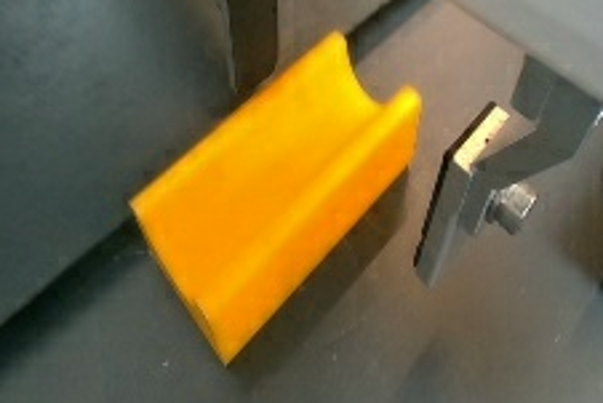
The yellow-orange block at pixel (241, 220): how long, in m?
It's about 0.097 m long.

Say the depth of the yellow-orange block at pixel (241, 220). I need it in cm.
About 15.0 cm.

